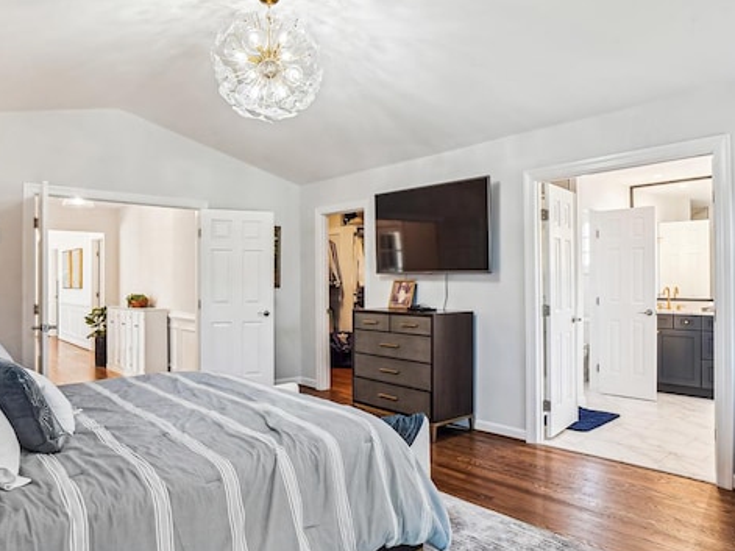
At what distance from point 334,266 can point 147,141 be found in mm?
3640

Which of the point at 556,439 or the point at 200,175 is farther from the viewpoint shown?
the point at 200,175

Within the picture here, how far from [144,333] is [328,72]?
4358mm

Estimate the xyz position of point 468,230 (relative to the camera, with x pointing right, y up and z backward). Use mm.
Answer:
(822, 367, -4251)

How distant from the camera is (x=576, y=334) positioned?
4.60 meters

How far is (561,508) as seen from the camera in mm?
2851

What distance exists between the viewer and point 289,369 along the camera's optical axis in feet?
20.2

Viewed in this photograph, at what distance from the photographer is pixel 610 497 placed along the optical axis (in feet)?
9.85

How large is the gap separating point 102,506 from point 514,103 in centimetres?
338

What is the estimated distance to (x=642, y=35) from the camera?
272cm

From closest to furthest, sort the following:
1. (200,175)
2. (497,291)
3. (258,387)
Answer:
(258,387) < (497,291) < (200,175)

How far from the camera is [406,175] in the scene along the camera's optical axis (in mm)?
4966

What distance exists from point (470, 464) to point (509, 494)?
1.69 feet

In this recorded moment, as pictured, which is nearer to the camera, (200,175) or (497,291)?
(497,291)

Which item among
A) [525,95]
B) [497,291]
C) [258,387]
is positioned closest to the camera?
[258,387]

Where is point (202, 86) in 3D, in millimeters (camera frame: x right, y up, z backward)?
(-1283, 1465, -4084)

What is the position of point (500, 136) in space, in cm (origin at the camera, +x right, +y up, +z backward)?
(106, 111, -418)

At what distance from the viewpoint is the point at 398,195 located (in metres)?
4.83

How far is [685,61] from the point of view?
291 centimetres

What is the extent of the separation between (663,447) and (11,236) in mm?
5365

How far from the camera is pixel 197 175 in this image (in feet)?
17.6

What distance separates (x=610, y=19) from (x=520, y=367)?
8.15 feet
